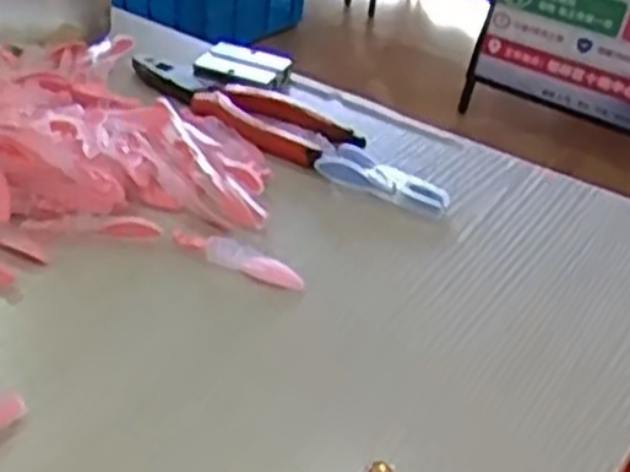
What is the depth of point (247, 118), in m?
0.615
